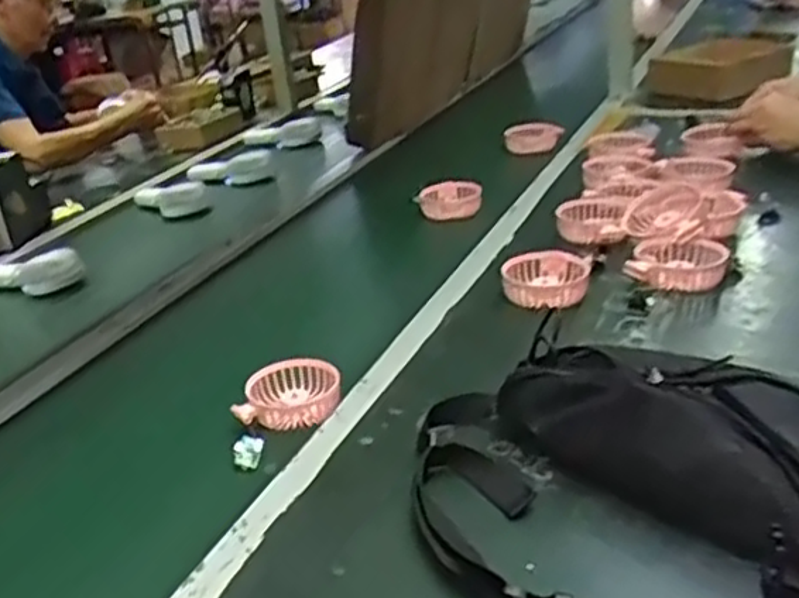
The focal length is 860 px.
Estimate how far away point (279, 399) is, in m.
0.817
